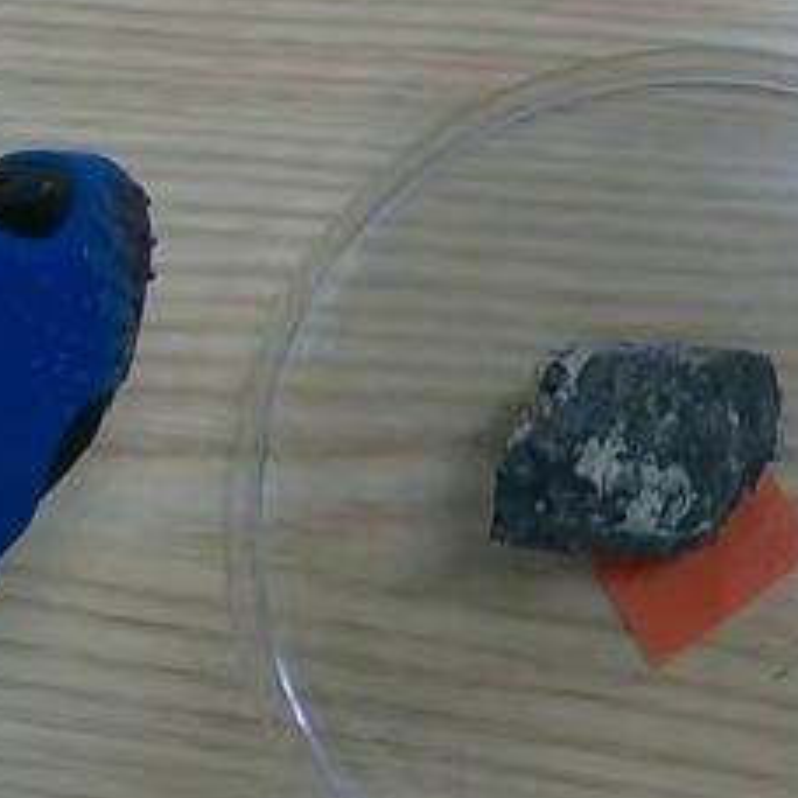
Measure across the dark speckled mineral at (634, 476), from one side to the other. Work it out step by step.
Real size ≈ 2.1 cm
Edge pixels: (627, 561), (647, 345)
Size in the image = sqrt((647 - 627)^2 + (561 - 345)^2) = 217 px
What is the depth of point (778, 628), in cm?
13.9
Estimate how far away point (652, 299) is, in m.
0.144
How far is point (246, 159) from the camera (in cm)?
14.9
